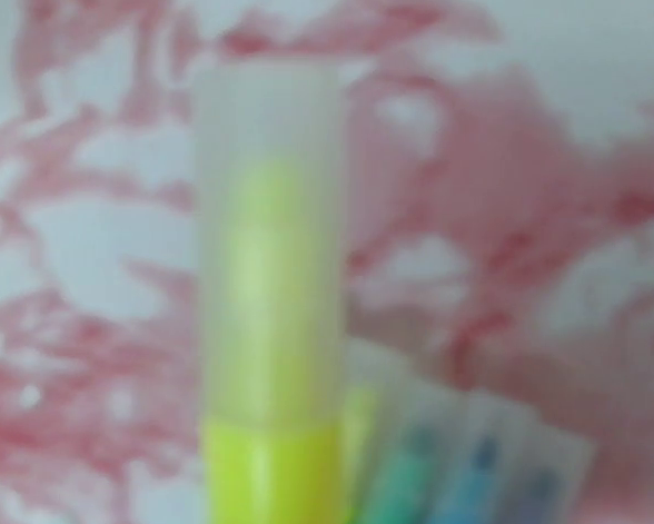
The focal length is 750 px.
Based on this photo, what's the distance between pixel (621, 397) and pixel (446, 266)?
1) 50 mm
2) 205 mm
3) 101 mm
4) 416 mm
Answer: 1
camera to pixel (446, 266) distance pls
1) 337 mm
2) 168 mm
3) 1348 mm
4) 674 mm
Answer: 2
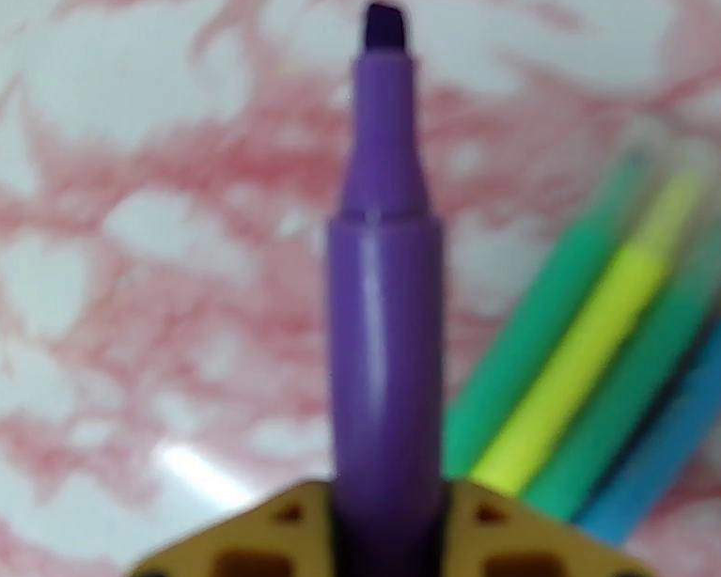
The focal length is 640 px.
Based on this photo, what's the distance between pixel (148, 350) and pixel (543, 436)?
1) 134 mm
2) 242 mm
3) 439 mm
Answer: 1
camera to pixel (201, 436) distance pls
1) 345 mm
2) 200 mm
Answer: 2
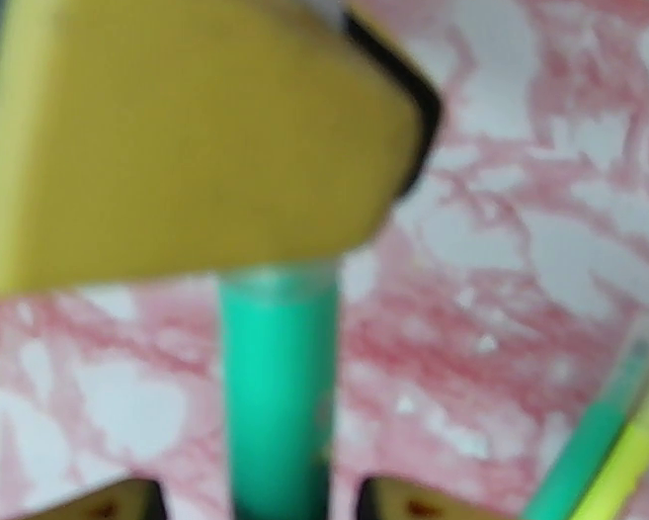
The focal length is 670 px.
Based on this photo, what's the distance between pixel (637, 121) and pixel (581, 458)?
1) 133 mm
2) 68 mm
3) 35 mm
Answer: 1
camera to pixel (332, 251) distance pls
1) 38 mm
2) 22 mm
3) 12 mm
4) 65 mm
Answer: 4
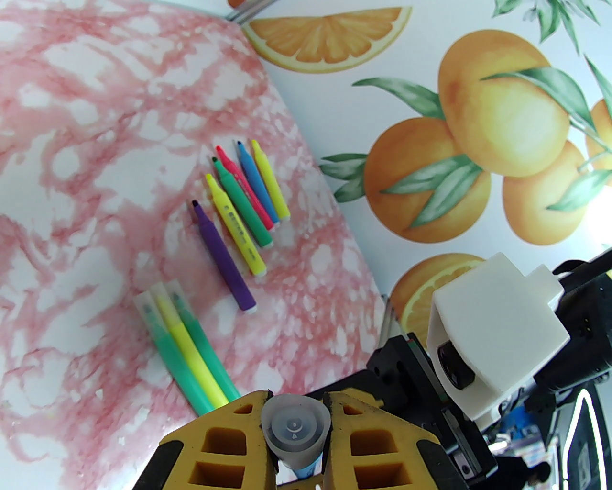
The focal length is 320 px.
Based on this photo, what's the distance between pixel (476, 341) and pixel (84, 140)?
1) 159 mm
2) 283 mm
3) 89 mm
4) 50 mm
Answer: 2
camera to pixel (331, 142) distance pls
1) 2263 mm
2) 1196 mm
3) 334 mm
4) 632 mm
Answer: 4
